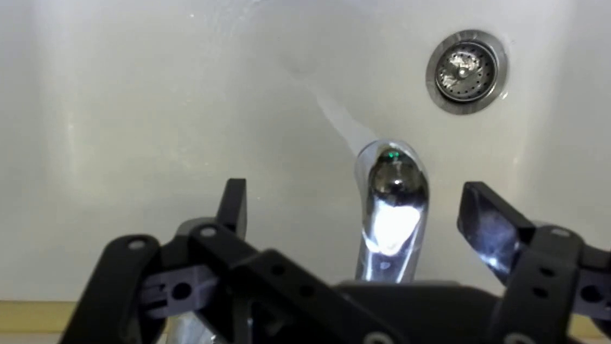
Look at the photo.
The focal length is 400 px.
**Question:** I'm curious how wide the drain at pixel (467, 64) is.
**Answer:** The drain at pixel (467, 64): about 107 millimetres.

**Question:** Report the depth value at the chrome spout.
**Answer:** 174 millimetres.

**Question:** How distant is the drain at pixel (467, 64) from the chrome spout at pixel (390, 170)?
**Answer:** Looks like 431 millimetres.

